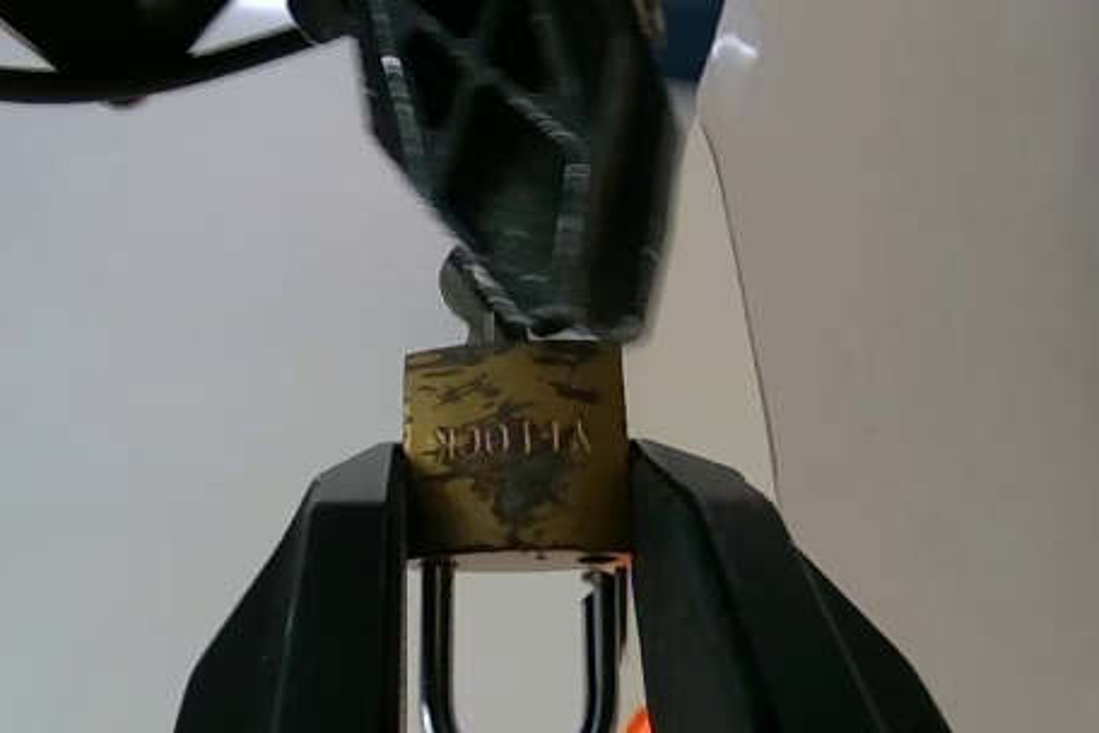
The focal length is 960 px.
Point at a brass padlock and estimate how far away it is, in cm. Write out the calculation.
Location: (514, 425)
Edge pixels: (511, 344), (521, 565)
Span in pixels = sqrt((521 - 511)^2 + (565 - 344)^2) = 221 px
Actual span: about 2.3 cm
Depth = focal length * actual span / span in pixels = 960 * 2.3 / 221 = 10.0 cm
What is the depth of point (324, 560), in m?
0.075
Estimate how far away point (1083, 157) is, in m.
0.215
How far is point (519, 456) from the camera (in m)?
0.096
